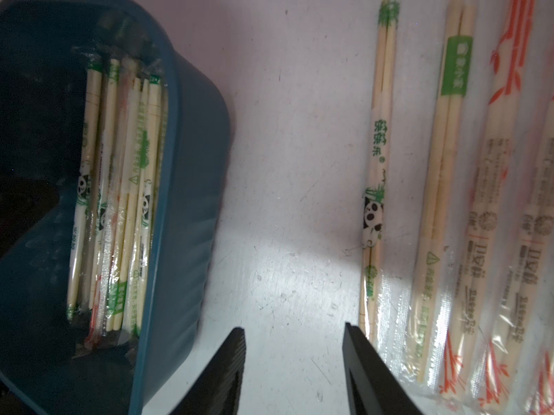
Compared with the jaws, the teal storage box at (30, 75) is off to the left.
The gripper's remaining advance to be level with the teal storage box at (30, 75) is 0.133 m.
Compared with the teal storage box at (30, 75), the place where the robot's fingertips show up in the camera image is lower.
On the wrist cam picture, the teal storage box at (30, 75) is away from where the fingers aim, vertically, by 0.093 m up.
